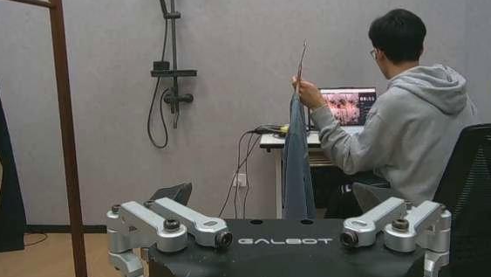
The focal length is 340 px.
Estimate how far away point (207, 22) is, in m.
2.209
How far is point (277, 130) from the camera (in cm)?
192.0
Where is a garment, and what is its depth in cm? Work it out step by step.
Pixel: (414, 123)
Edge pixels: (341, 168), (475, 110)
Apparent span = √((475 - 341)² + (168 - 110)²) = 146 px
Actual span ≈ 51.8 cm
Distance = focal length · actual span / apparent span = 340 · 51.8 / 146 = 120.6 cm
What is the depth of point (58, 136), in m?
2.367
